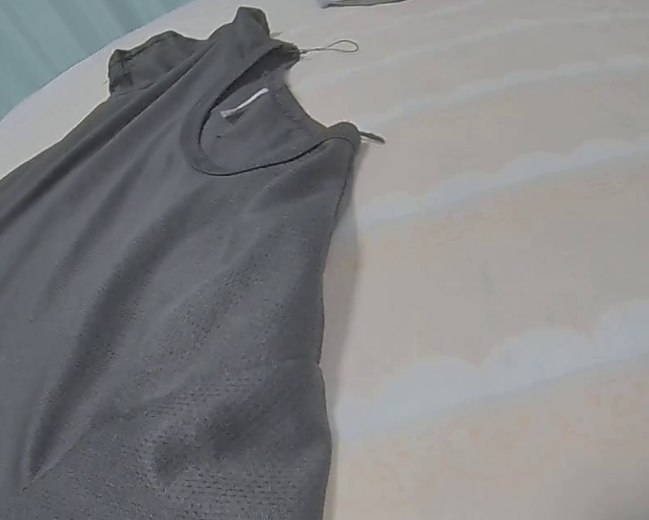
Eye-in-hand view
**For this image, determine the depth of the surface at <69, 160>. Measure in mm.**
327 millimeters

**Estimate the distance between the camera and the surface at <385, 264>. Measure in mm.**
137 millimeters

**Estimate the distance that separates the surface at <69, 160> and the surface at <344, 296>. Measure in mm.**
306 millimeters

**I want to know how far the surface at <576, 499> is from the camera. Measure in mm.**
72 millimeters

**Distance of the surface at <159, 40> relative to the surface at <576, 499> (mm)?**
531 millimeters

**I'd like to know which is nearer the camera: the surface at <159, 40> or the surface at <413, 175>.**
the surface at <413, 175>

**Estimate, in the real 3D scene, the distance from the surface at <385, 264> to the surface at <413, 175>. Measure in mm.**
48 millimeters

